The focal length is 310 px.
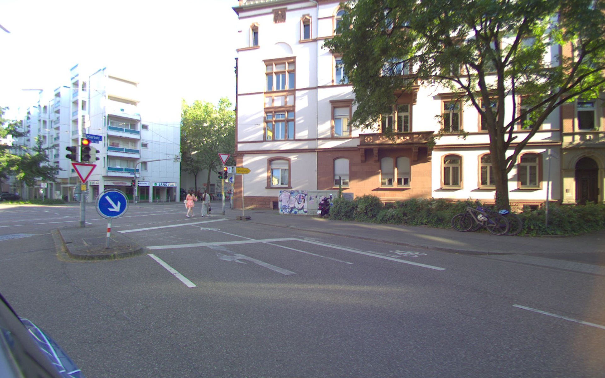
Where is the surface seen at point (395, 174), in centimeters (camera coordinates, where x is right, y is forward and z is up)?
(727, 2329, 93)

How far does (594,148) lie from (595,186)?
7.64ft

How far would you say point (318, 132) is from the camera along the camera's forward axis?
24.9 meters

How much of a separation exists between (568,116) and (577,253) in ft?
57.0

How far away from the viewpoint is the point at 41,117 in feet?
191

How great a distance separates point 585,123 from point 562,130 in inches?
179

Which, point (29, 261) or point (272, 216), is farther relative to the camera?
point (272, 216)

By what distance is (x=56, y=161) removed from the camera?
171 feet

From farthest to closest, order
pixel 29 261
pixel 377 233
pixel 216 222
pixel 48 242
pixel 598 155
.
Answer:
pixel 598 155 > pixel 216 222 > pixel 377 233 > pixel 48 242 > pixel 29 261

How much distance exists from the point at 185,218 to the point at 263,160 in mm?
9063

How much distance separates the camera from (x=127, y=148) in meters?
46.5

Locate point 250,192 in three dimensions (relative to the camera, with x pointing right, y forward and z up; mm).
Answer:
(-3980, 26548, -402)

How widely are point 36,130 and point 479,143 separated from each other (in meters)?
77.8

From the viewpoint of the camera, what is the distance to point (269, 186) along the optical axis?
2617 cm

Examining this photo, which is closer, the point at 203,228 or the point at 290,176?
the point at 203,228

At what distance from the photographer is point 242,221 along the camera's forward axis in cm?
1790

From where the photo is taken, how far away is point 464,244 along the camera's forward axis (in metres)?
9.49

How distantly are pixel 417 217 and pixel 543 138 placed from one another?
1381 centimetres

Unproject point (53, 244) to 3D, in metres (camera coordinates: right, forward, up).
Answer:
(-6.58, 8.48, -1.48)

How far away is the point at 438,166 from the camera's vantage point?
2267cm

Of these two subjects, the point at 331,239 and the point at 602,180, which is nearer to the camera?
the point at 331,239

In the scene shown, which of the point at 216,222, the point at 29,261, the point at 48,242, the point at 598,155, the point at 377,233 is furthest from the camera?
the point at 598,155

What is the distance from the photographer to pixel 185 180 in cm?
6886
